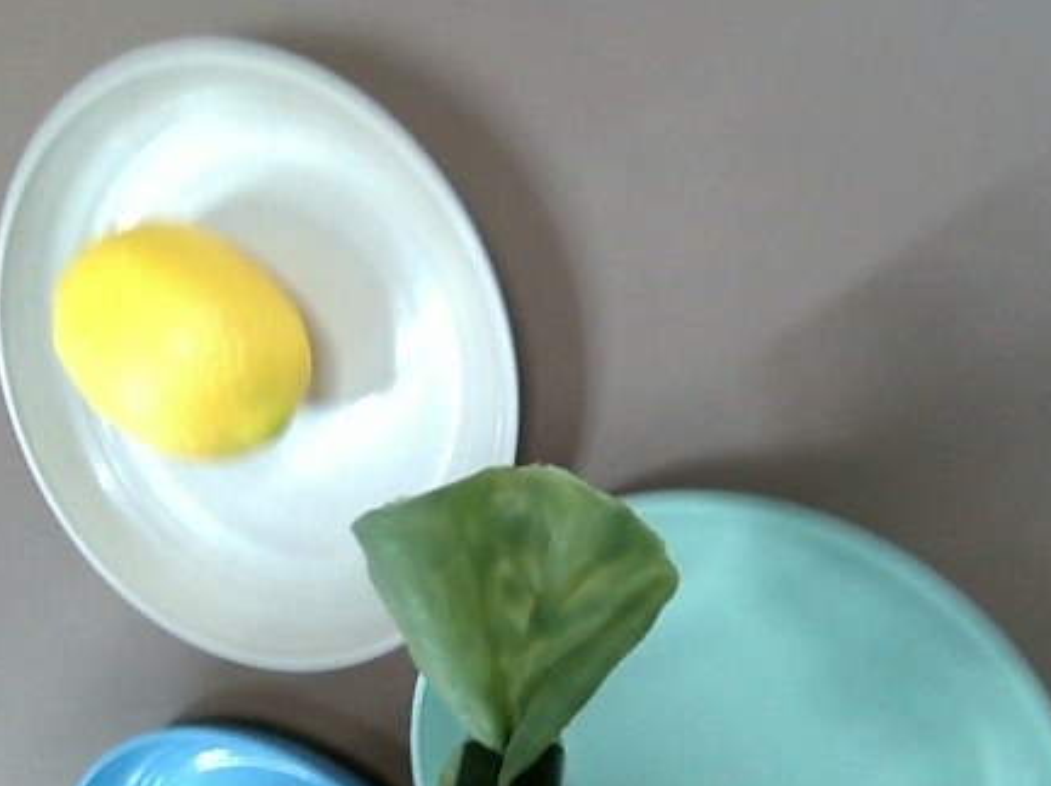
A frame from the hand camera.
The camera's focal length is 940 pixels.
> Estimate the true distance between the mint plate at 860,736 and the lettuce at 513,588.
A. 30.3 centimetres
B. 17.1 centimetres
B.
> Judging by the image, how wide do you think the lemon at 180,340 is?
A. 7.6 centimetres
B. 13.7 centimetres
A.
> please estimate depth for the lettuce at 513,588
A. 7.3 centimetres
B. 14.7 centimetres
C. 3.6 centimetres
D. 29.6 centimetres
B.
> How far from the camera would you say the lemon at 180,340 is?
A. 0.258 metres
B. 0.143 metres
A.
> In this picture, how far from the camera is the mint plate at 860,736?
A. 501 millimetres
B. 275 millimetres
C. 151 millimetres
B.
